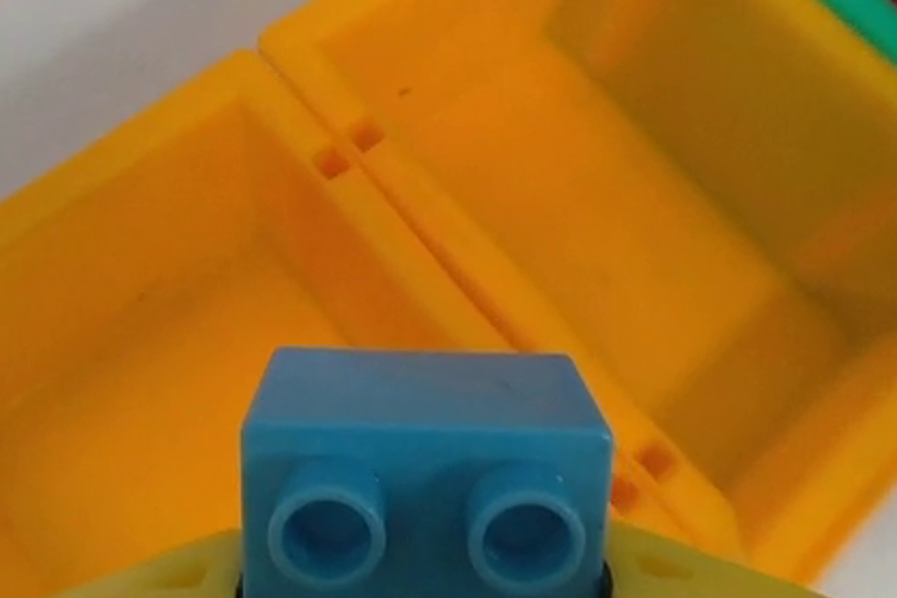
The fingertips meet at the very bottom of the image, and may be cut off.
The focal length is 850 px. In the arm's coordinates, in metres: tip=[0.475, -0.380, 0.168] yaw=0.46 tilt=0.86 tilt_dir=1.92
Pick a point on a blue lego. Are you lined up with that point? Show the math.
Blue lego: at (426, 493)
Spot straight below the gripper: (419, 571)
Gap right in the image ~ -0.003 m
Gap up in the image ~ 0.005 m
Image right, in the arm's axes = (cos(yaw), sin(yaw)) = (cos(0.46), sin(0.46)) = (0.896, 0.444)
Image up, in the arm's axes = (-sin(yaw), cos(yaw)) = (-0.444, 0.896)
Move = gap right * image right + gap up * image up = -0.003 * (0.896, 0.444) + 0.005 * (-0.444, 0.896) = (-0.005, 0.003) m
New position = tip + move = (0.475, -0.380) + (-0.005, 0.003) = (0.470, -0.377) m
Length of the move = sqrt((-0.005)**2 + 0.003**2) = 0.006 m
Lined up (within 0.02 m)? 0.006 < 0.02, so yes
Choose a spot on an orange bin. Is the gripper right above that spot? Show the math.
Orange bin: at (655, 160)
Spot straight below the gripper: (419, 571)
Gap right in the image ~ 0.096 m
Gap up in the image ~ 0.132 m
Image right, in the arm's axes = (cos(yaw), sin(yaw)) = (cos(0.46), sin(0.46)) = (0.896, 0.444)
Image up, in the arm's axes = (-sin(yaw), cos(yaw)) = (-0.444, 0.896)
Move = gap right * image right + gap up * image up = 0.096 * (0.896, 0.444) + 0.132 * (-0.444, 0.896) = (0.027, 0.161) m
New position = tip + move = (0.475, -0.380) + (0.027, 0.161) = (0.502, -0.219) m
Length of the move = sqrt(0.027**2 + 0.161**2) = 0.163 m
Lined up (within 0.02 m)? 0.163 >= 0.02, so no
